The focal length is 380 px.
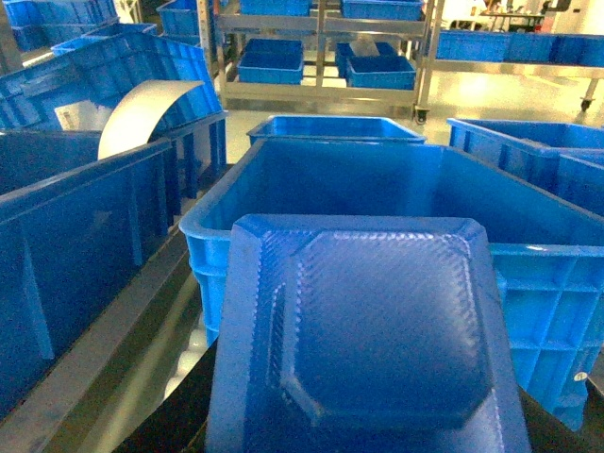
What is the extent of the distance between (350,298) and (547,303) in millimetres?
249

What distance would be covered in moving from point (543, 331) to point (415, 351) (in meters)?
0.252

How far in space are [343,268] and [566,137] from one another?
120.3 centimetres

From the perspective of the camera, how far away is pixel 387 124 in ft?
3.173

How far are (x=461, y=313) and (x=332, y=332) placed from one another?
0.071ft

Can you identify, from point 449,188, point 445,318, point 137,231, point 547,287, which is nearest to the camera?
point 445,318

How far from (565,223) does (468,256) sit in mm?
332

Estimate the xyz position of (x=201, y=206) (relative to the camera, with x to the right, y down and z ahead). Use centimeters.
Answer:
(-8.3, -2.3, 29.3)

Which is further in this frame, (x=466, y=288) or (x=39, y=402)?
(x=39, y=402)

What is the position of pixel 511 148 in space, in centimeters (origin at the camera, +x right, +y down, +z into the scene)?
(37.9, -16.5, 71.2)

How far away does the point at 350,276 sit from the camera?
6.5cm

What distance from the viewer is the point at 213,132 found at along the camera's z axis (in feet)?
3.024

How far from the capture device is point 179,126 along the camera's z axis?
2.279ft

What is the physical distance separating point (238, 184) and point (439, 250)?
34.2cm

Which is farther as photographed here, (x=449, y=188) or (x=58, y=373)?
(x=449, y=188)

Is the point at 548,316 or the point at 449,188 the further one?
the point at 449,188

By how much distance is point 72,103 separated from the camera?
63.3 centimetres

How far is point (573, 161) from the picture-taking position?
22.24 inches

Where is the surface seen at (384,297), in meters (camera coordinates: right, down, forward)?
(0.012, 0.010, 0.064)

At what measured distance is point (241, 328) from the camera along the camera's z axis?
0.064 metres

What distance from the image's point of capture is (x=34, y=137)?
0.596 m

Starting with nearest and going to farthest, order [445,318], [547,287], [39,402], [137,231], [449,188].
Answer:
[445,318], [547,287], [39,402], [137,231], [449,188]

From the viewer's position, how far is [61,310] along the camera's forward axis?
1.188 feet
